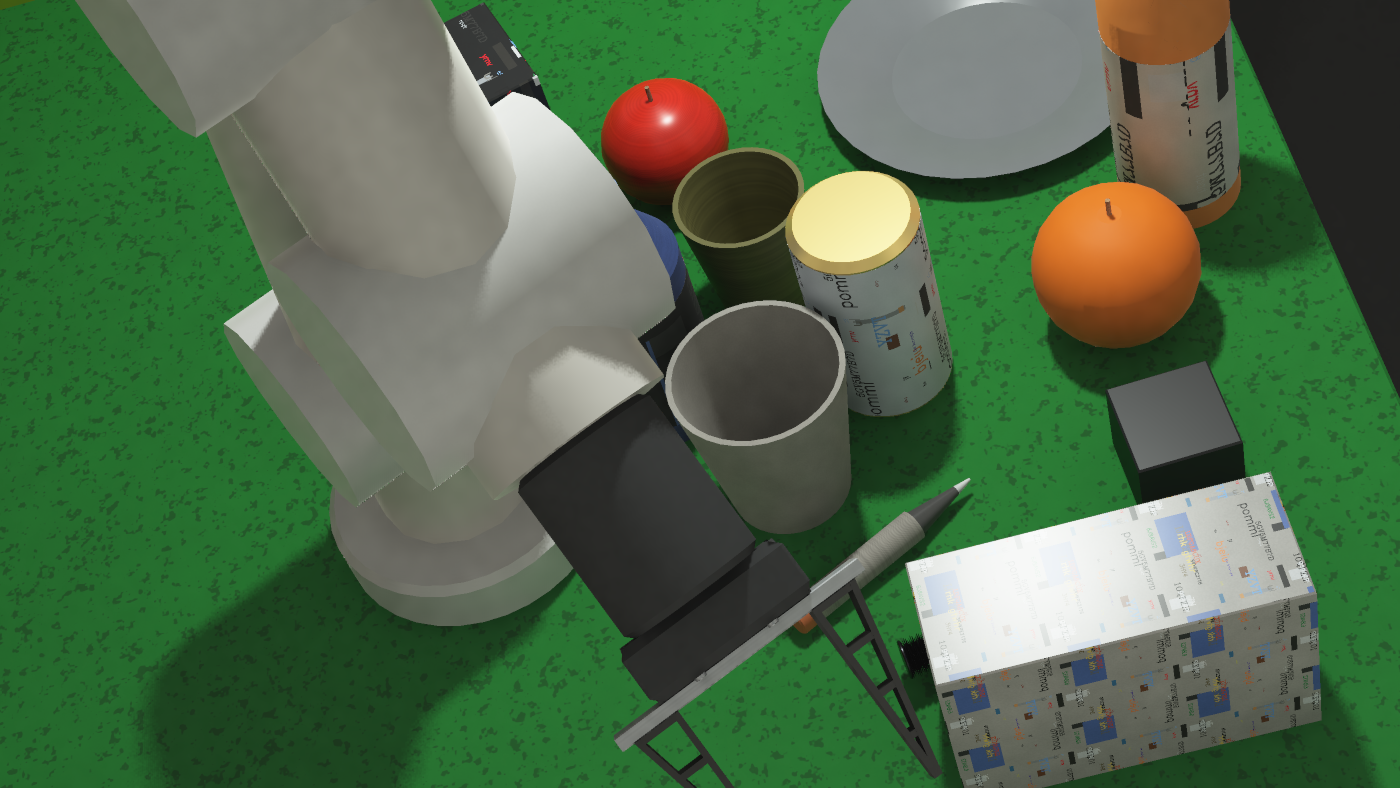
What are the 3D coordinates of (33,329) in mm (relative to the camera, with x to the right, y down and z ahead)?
(-392, -38, 1398)

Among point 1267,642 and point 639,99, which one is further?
point 639,99

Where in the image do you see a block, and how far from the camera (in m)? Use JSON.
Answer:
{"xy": [1174, 433], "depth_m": 1.118}

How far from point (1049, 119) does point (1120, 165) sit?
3.27 inches

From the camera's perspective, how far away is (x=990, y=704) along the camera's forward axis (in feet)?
3.314

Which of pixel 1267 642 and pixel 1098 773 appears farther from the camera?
pixel 1098 773

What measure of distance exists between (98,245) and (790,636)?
1.752 ft

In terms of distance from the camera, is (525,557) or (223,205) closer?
(525,557)

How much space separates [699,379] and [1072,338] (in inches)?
7.90

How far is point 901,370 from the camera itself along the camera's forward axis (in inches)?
46.72

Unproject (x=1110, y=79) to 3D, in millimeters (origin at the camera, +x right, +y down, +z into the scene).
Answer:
(206, -158, 1192)

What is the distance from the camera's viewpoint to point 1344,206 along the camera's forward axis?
6.879 feet

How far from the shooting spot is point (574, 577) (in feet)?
3.941

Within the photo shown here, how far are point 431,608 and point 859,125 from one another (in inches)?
14.60

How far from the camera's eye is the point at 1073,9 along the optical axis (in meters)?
1.358

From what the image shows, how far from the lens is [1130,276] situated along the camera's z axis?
3.793ft

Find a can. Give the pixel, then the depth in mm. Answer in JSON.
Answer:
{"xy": [873, 288], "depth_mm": 1136}

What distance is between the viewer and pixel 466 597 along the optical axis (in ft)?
3.852

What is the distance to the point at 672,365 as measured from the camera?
1.149 m
